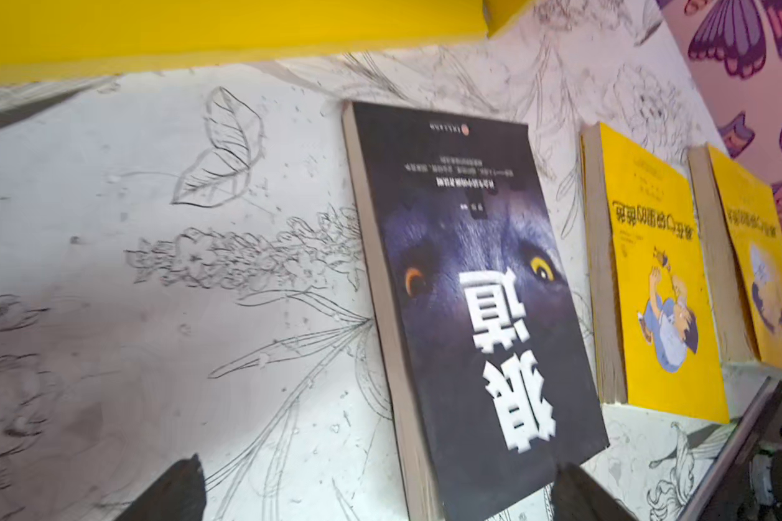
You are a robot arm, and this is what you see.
<question>What direction, left or right, puts the gripper in line with the labelled book at x=496, y=408?</question>
<answer>With respect to the fingers, the labelled book at x=496, y=408 is located on the right.</answer>
<question>What direction, left or right, puts the gripper in line with the yellow cover at x=670, y=349?</question>
<answer>With respect to the fingers, the yellow cover at x=670, y=349 is located on the right.</answer>
<question>How far should the end effector advance along its axis to be level with the yellow cover at x=670, y=349 in mm?</question>
<answer>Ignoring sideways offset, the yellow cover at x=670, y=349 is ahead of the fingertips along the tool axis by 191 millimetres.</answer>
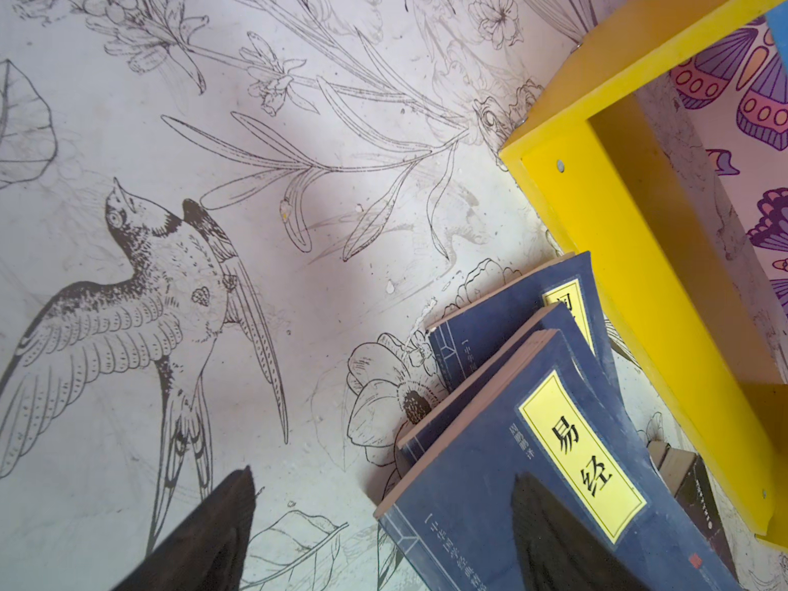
<question>What direction, left or right, puts the gripper in line with the navy book at x=547, y=423?</question>
<answer>With respect to the fingers, the navy book at x=547, y=423 is located on the right.</answer>
<question>What direction, left or right, puts the gripper in line with the yellow label at x=611, y=497?</question>
<answer>With respect to the fingers, the yellow label at x=611, y=497 is located on the right.</answer>
<question>How far should the end effector advance along its axis to be level with the navy book at x=547, y=423 in mm?</question>
<answer>Ignoring sideways offset, the navy book at x=547, y=423 is ahead of the fingertips along the tool axis by 76 millimetres.</answer>
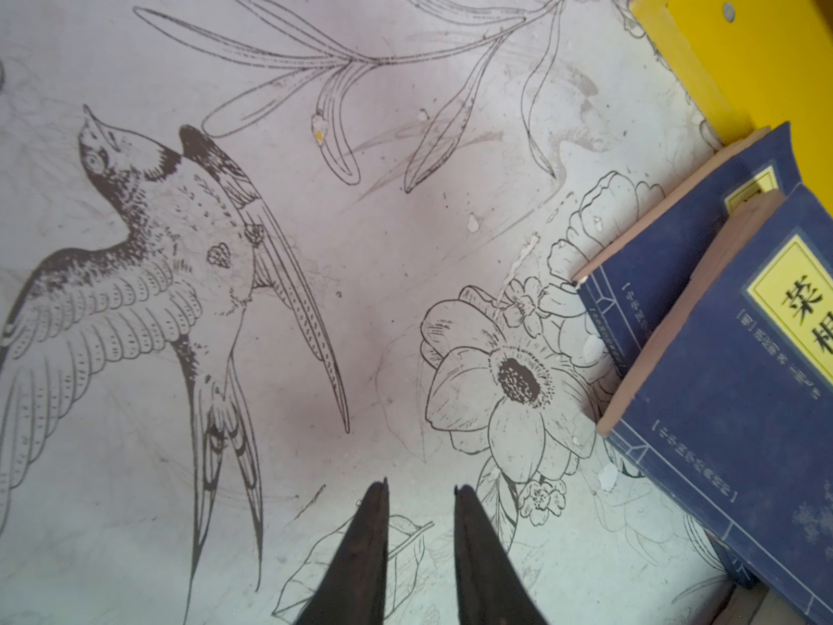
<question>What direction, left or right, puts the gripper in line with the navy book at x=632, y=283?</question>
<answer>With respect to the fingers, the navy book at x=632, y=283 is located on the right.</answer>
<question>What direction, left or right, puts the gripper in line with the yellow label at x=795, y=289?</question>
<answer>With respect to the fingers, the yellow label at x=795, y=289 is located on the right.</answer>
<question>How far should the end effector advance along its axis to be level with the yellow label at x=795, y=289 in mm?</question>
<answer>Ignoring sideways offset, the yellow label at x=795, y=289 is ahead of the fingertips along the tool axis by 77 millimetres.</answer>
